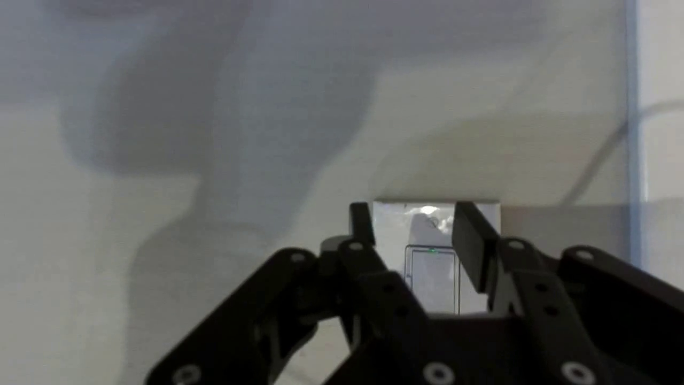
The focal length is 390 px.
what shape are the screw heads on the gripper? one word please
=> round
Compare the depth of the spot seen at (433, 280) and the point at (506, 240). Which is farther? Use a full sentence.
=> Checking the spot seen at (433, 280) against the point at (506, 240), the farther from the camera turns out to be the spot seen at (433, 280).
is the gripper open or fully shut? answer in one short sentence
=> the gripper is open, with a gap between its fingers.
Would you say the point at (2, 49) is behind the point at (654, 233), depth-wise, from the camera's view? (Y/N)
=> Y
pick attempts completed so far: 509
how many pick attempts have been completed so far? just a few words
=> 509 pick attempts
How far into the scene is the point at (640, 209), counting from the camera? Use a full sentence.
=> The distance between the camera and the point at (640, 209) comes out to 213 mm.
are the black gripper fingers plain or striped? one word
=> plain
